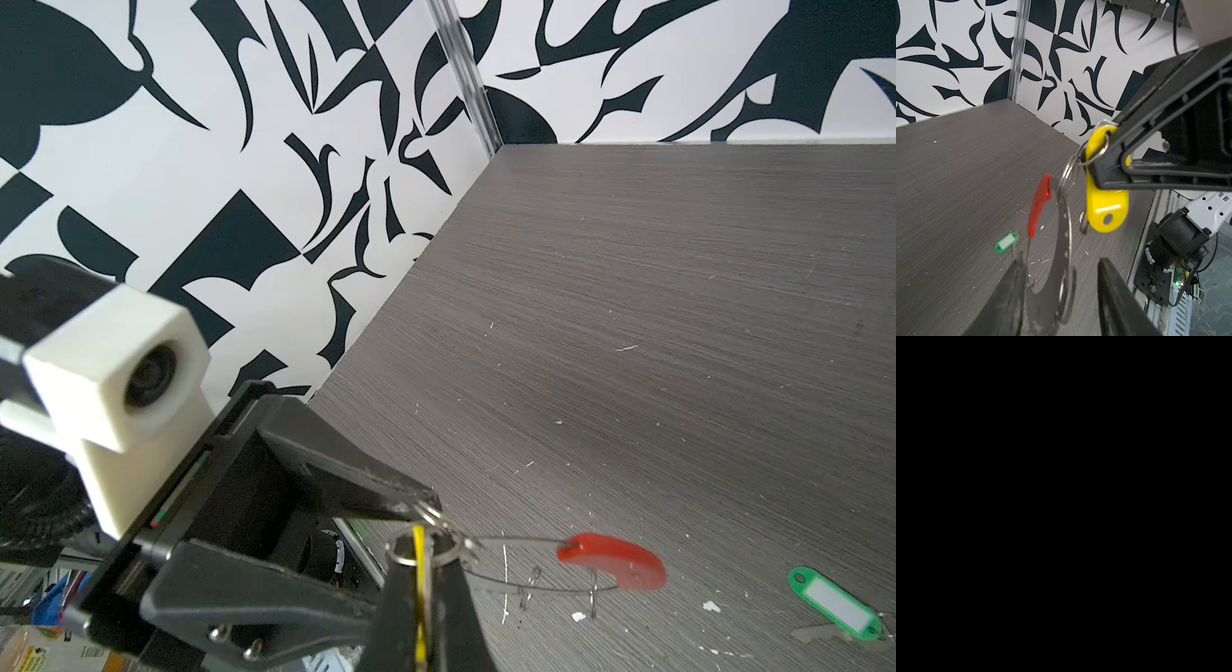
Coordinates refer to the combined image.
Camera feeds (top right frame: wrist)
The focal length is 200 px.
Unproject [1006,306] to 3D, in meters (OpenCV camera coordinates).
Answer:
(-0.021, 0.046, 0.072)

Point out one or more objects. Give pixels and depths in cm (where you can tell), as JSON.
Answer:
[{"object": "red key", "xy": [1038, 204]}, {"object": "yellow key", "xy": [1106, 210], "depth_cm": 9.4}, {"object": "grey holed keyring", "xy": [1065, 234]}, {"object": "green key", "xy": [1006, 242], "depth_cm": 40.4}]

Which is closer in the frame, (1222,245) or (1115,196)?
(1115,196)

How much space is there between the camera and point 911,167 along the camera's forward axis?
47.2 cm

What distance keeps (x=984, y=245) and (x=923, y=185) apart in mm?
206

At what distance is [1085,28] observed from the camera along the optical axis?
2.123 ft

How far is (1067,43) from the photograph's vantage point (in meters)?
0.700

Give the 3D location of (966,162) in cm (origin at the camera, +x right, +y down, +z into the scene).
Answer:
(-26.9, -1.5, 53.3)

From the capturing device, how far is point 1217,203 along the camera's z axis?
0.360 meters

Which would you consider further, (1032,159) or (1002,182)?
(1032,159)

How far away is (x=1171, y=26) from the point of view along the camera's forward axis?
53.4cm

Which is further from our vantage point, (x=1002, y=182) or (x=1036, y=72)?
(x=1036, y=72)

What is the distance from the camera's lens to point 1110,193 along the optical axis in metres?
0.093

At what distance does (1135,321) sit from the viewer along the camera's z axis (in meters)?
0.061

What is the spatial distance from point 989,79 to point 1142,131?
2.741ft

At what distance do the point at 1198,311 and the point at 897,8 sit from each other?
93.5 cm

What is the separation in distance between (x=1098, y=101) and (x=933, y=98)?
0.571 m

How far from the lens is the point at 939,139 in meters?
0.568
